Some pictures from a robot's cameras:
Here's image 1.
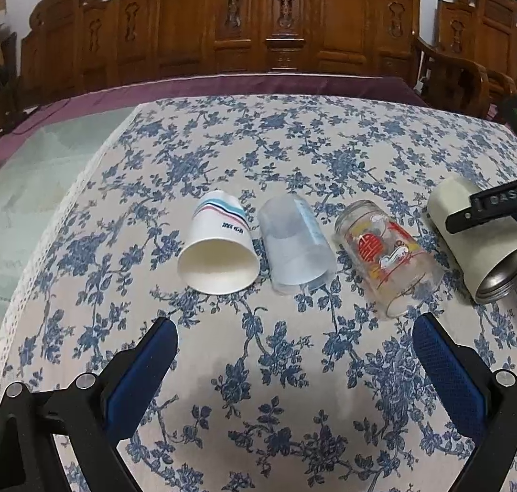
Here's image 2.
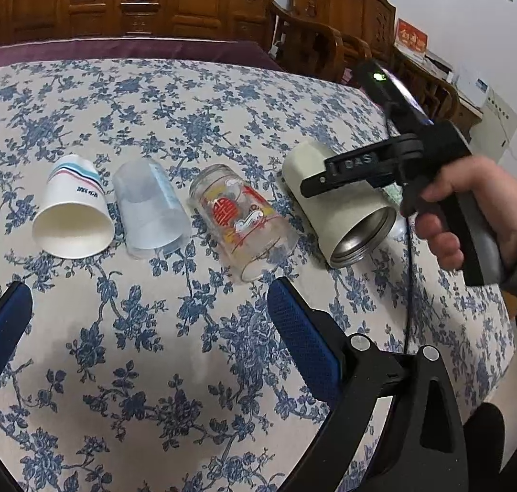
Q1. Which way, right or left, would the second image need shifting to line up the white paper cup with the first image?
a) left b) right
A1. b

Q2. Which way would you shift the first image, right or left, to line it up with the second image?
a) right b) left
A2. b

